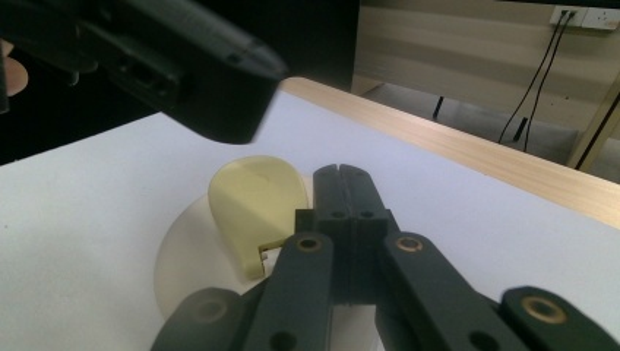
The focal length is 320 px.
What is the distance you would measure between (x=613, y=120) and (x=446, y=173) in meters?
1.217

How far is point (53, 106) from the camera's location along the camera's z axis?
24.01 inches

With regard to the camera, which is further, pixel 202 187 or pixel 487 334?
pixel 202 187

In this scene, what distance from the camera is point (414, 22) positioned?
1.353 meters

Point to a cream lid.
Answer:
(182,266)

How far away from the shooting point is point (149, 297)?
219 millimetres

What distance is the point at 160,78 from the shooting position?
0.071 metres

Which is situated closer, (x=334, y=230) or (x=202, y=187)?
(x=334, y=230)

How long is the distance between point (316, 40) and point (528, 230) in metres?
0.994

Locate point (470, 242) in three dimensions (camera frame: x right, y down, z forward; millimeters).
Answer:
(124, 52, 244)

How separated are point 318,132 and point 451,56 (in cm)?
118.1

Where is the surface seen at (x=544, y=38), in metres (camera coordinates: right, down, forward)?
(0.812, -0.471, 1.089)

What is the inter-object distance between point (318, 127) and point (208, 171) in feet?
0.477

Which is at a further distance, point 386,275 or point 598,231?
point 598,231

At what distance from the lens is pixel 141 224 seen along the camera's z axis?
0.912 ft

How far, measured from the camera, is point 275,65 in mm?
76

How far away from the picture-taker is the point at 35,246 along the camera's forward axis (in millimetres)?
262

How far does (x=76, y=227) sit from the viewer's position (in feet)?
0.913
